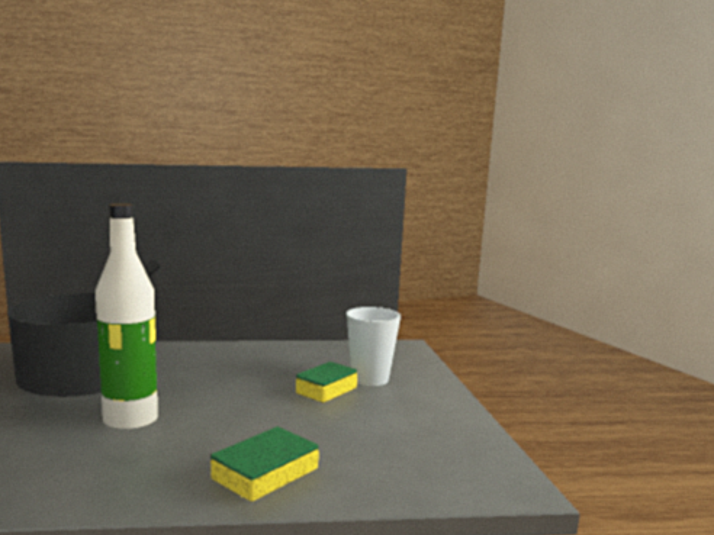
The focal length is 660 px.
point-to-point distance the pot near x=58, y=348–the bottle near x=126, y=329: 17.5 cm
camera-nearest of pixel x=250, y=453 and the sponge near x=325, y=382: pixel x=250, y=453
foreground pick, pixel x=277, y=368 vs the bottle near x=126, y=329: the bottle near x=126, y=329
pixel x=309, y=344 or pixel x=144, y=312 nearer camera: pixel x=144, y=312
depth of the pot near x=58, y=348: 93.7 cm
the sponge near x=325, y=382 to pixel x=491, y=451 dist: 26.2 cm
camera-to-pixel x=302, y=289 distance: 152.9 cm
